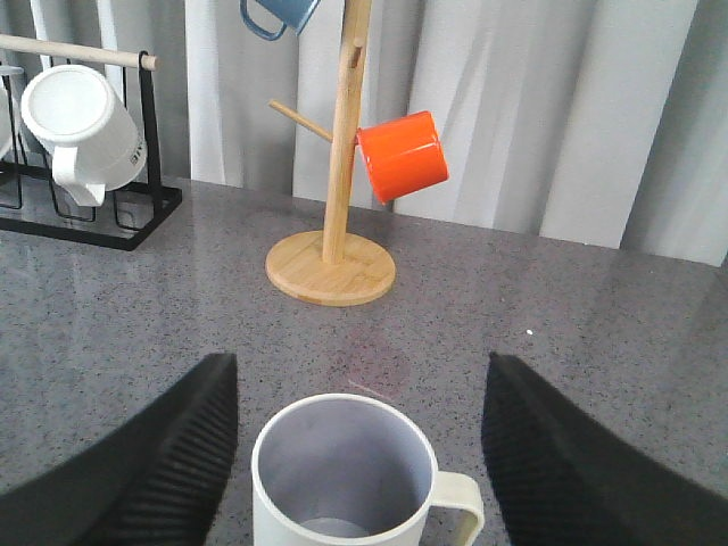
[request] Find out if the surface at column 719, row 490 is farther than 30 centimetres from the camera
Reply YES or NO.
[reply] YES
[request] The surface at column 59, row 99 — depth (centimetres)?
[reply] approx. 48.6 centimetres
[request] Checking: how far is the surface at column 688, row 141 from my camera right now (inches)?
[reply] approx. 24.3 inches
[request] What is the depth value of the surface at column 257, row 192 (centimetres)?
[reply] approx. 72.0 centimetres
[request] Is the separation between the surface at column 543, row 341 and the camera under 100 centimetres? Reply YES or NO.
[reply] YES
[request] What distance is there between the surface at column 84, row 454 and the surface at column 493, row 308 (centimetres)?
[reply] approx. 49.6 centimetres
